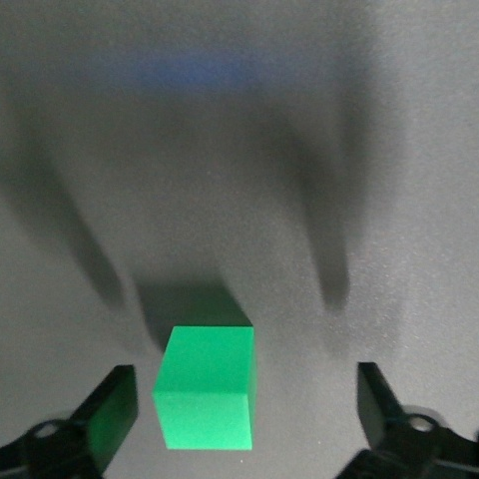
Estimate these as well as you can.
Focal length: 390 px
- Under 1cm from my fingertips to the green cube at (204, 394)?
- No
